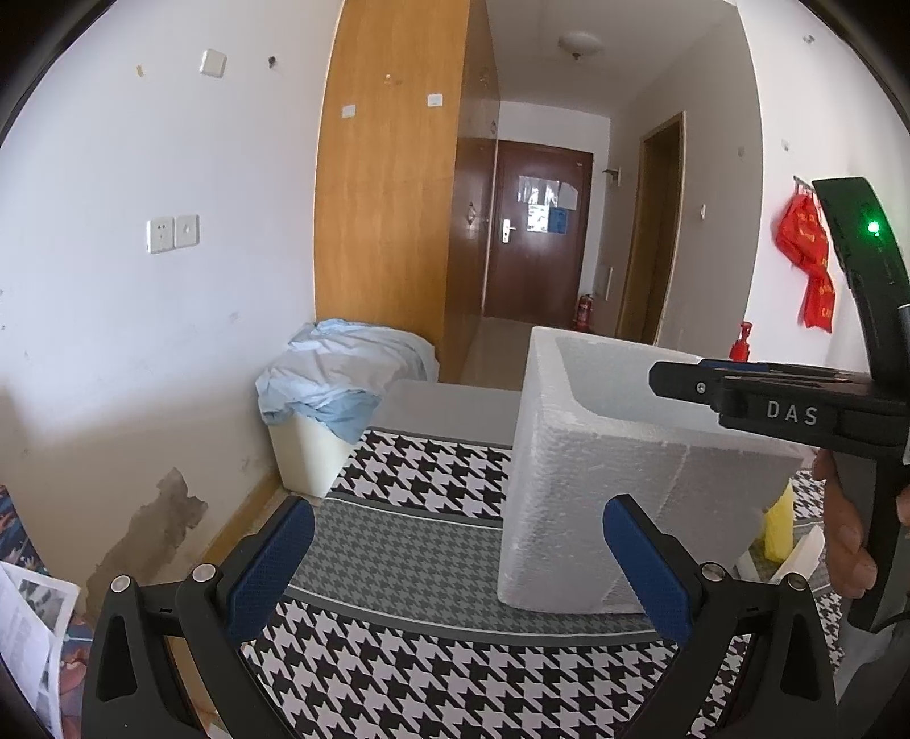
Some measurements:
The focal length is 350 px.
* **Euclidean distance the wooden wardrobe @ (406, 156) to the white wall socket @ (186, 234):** 0.862 meters
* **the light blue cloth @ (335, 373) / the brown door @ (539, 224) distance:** 3.130 meters
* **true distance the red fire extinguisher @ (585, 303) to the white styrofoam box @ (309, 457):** 3.235 meters
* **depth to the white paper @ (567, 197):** 3.178 meters
